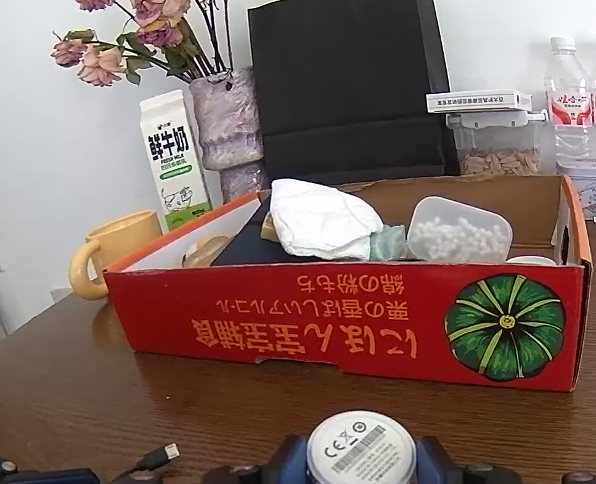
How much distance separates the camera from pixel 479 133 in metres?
0.515

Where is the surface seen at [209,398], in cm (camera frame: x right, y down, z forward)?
(-5.6, 9.3, 26.5)

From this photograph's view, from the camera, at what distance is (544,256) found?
36.8 centimetres

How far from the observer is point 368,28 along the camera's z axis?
0.539 meters

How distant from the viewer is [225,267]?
268mm

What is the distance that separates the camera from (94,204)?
3.512 ft

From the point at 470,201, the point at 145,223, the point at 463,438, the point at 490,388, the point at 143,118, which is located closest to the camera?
the point at 463,438

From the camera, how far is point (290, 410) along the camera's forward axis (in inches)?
9.33

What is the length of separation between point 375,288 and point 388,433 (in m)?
0.100

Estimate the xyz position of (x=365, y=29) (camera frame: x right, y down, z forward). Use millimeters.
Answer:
(75, -276, 542)

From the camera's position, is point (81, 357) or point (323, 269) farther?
point (81, 357)

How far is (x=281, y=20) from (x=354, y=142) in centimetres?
21.1

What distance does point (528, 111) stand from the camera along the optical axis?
44.8cm

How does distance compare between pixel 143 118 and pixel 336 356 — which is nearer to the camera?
pixel 336 356

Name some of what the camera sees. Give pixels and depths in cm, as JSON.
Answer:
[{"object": "round white charger puck", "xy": [359, 467], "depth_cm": 12.4}, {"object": "long red cardboard box", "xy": [349, 325], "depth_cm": 24.3}]

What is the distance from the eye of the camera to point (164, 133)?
0.671 meters

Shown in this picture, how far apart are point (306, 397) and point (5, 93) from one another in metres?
1.394

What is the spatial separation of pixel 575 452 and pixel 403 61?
1.590 feet
